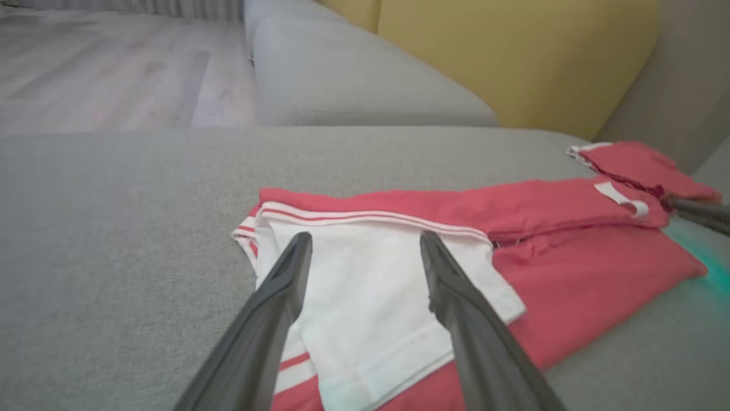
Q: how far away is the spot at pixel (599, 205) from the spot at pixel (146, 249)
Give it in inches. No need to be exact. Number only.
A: 15
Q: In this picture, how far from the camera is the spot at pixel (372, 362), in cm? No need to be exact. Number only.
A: 14
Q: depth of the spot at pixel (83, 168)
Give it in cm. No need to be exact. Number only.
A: 23
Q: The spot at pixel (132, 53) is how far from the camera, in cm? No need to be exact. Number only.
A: 158
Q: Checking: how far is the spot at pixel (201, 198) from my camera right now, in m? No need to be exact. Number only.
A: 0.22
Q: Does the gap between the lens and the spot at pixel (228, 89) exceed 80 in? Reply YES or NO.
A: NO
